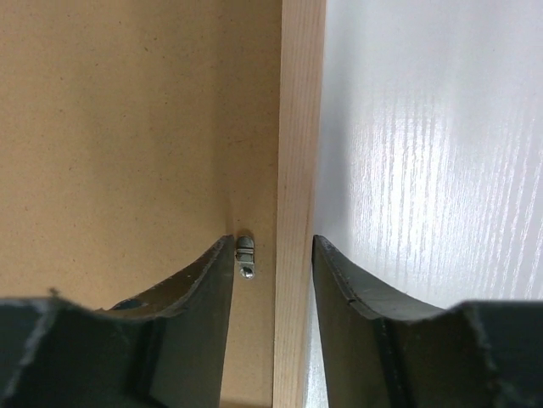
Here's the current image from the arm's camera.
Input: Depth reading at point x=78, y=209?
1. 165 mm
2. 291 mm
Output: 1.
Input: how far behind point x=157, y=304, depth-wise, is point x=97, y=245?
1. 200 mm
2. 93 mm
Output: 2.
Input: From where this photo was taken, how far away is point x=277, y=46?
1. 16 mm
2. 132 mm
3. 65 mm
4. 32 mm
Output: 2.
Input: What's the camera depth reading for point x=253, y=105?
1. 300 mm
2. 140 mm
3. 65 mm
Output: 2.
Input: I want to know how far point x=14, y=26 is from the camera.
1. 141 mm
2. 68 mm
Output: 1.
